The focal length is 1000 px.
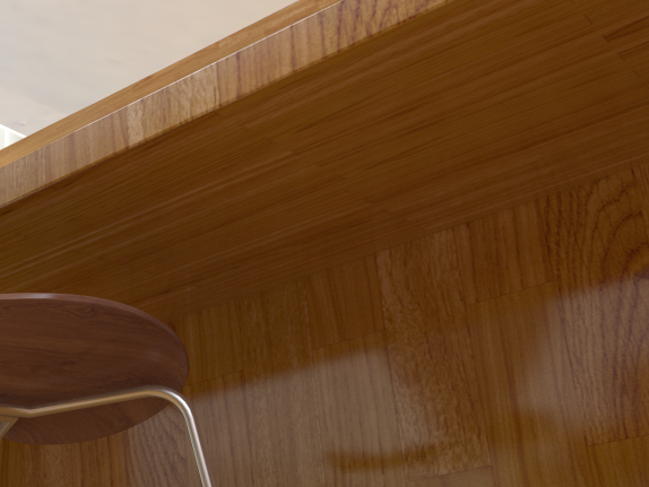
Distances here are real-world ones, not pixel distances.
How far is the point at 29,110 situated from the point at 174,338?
8.72m

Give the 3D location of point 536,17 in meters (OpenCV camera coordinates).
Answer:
(0.18, -0.19, 0.83)

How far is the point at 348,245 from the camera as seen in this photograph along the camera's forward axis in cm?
129

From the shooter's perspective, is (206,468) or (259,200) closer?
(206,468)

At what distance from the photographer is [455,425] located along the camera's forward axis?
1.20 metres

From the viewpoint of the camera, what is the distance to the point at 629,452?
1.08 m

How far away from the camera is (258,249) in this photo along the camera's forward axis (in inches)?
49.9

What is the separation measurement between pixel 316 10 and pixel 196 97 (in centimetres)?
66

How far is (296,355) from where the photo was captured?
1364 millimetres

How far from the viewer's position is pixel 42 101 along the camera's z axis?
29.7 ft

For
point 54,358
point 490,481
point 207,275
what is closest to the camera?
point 54,358

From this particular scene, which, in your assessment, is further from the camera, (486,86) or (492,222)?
(492,222)

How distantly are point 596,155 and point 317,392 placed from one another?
0.48 m

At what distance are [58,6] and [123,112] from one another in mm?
6400

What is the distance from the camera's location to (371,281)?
1322 millimetres

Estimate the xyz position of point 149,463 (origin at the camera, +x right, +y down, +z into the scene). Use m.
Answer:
(-0.26, 0.32, 1.47)

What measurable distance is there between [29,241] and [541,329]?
602 millimetres

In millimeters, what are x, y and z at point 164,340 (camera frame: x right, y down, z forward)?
(-154, 93, 966)

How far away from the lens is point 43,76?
8406 mm

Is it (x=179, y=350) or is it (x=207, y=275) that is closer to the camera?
(x=179, y=350)

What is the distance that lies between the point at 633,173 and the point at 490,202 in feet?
0.56

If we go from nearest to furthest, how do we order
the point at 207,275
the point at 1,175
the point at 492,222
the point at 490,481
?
the point at 1,175 < the point at 490,481 < the point at 492,222 < the point at 207,275

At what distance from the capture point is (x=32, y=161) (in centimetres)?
106
